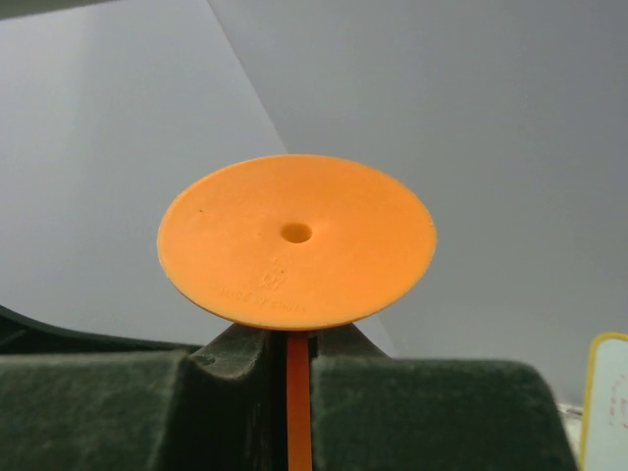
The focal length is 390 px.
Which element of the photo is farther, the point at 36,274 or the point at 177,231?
the point at 36,274

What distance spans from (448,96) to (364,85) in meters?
0.13

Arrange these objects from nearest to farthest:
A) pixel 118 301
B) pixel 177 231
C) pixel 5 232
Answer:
pixel 177 231, pixel 5 232, pixel 118 301

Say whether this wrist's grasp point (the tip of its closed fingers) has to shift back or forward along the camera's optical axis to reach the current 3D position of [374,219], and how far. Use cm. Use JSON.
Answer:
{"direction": "back", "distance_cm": 4.1}

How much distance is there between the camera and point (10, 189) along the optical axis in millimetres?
500

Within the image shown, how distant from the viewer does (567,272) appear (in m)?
0.52

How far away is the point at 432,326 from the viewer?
770mm

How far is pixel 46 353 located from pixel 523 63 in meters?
0.50

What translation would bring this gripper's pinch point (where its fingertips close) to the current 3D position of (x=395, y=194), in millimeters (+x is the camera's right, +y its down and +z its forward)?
(29, -32, -34)

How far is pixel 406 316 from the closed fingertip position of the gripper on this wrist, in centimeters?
70.2

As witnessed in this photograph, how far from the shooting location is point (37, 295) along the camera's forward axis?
1.650 feet

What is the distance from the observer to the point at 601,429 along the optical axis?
414 millimetres

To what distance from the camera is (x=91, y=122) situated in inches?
22.38

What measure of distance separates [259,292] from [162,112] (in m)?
0.64

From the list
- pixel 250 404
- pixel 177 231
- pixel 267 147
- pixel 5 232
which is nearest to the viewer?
pixel 250 404

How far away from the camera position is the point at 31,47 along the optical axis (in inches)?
21.11

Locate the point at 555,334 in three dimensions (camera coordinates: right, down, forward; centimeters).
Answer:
(36.8, 14.8, 58.6)

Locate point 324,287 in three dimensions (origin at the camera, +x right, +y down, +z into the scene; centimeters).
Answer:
(0.2, 1.1, 8.9)

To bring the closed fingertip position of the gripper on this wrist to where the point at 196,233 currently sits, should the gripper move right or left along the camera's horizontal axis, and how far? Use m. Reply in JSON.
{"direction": "left", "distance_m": 0.026}

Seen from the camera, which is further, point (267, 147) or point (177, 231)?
point (267, 147)

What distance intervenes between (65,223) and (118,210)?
7.1 cm

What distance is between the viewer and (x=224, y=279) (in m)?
0.09

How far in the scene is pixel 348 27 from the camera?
543mm

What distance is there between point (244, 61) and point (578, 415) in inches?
32.57

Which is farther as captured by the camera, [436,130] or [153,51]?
[153,51]

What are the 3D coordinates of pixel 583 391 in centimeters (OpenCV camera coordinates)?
(42.5, 24.4, 60.7)

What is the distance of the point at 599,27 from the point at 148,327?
662 millimetres
